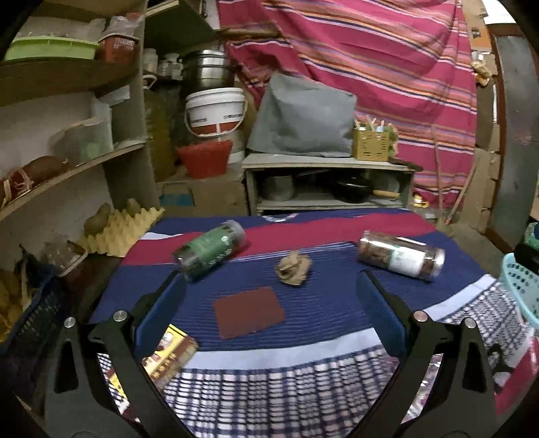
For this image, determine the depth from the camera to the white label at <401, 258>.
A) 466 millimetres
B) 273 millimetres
B) 273 millimetres
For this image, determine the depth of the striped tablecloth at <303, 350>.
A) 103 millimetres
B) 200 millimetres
B) 200 millimetres
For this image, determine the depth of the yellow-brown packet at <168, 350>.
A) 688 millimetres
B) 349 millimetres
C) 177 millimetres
C) 177 millimetres
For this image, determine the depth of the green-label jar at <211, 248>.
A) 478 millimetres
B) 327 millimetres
B) 327 millimetres
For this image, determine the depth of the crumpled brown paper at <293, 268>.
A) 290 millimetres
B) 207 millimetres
A) 290 millimetres
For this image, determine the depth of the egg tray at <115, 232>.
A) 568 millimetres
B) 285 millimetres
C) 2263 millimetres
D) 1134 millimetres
A) 568 millimetres
